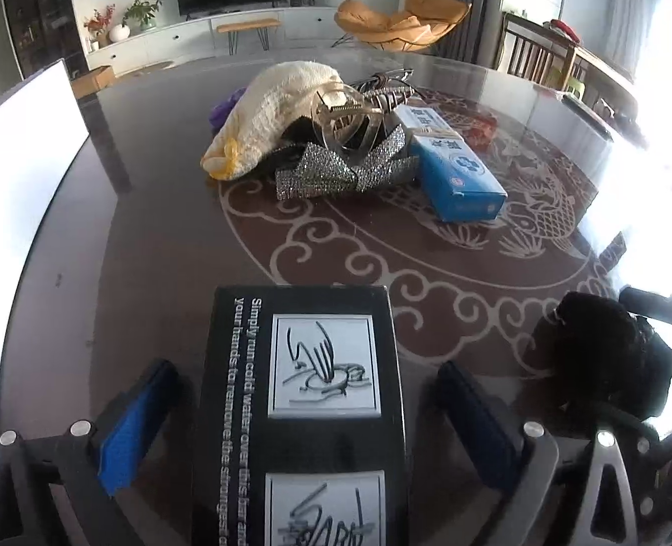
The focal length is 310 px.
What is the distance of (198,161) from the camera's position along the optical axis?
0.686ft

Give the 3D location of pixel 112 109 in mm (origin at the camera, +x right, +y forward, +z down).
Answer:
(-297, 291, -225)

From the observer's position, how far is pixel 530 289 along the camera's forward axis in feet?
0.526

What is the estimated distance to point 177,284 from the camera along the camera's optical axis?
144 millimetres

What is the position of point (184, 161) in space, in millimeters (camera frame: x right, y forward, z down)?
(-117, 209, -89)

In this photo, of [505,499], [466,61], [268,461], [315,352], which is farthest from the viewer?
[466,61]

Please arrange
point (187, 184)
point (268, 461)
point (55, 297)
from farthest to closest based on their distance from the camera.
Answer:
point (187, 184)
point (55, 297)
point (268, 461)

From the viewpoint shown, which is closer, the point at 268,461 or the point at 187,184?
the point at 268,461

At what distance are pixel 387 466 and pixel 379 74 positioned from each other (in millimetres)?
328

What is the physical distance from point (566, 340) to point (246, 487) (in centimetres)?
17.2

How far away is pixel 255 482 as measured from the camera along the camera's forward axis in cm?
6.8

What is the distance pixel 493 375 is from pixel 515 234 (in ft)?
0.352

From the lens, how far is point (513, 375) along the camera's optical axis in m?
0.128

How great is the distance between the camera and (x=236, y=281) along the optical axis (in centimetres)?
14.8

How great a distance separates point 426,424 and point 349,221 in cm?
11.7

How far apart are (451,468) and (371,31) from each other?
2080 millimetres

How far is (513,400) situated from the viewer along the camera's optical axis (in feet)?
0.396

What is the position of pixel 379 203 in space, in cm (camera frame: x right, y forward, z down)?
(2.8, 19.0, -4.3)

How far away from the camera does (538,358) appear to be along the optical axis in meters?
0.134

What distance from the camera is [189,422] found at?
105 millimetres

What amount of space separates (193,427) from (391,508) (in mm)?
83

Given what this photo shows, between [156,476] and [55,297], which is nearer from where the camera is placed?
[156,476]

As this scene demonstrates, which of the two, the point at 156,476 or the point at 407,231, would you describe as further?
the point at 407,231
